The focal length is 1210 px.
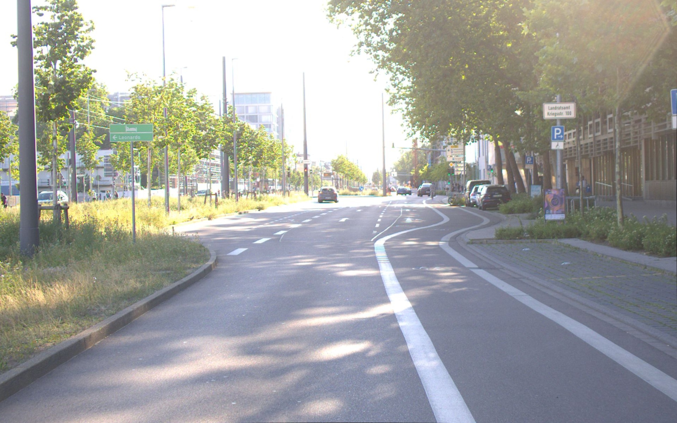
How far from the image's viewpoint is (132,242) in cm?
2747

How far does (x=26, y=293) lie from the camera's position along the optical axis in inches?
597

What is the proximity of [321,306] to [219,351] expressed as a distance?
15.1 ft

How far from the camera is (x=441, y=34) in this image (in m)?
47.9

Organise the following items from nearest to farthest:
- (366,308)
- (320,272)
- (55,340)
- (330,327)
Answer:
(55,340) → (330,327) → (366,308) → (320,272)

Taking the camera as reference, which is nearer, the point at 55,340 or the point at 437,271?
the point at 55,340

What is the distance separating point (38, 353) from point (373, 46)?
43.4 meters

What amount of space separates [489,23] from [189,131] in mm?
13626

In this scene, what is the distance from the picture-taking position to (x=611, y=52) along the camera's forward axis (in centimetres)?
2766

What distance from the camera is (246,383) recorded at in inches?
374

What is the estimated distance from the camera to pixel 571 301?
16466 mm

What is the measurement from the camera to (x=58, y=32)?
26186 millimetres

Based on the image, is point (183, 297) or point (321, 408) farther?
point (183, 297)

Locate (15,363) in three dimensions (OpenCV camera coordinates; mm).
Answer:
(-2625, 1276, 9897)

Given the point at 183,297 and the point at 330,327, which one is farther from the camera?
the point at 183,297

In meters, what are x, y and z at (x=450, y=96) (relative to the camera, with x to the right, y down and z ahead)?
(5.05, -4.88, 53.49)

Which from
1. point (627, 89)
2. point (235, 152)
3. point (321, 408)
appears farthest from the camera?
point (235, 152)

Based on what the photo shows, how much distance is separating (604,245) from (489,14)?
91.0 feet

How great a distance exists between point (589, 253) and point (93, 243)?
10.6 meters

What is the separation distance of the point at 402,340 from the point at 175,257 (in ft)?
40.6

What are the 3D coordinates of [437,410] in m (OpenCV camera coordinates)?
(0.70, 1.40, 8.37)

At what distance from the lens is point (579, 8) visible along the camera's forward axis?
27.3 metres

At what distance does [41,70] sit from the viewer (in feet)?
77.6
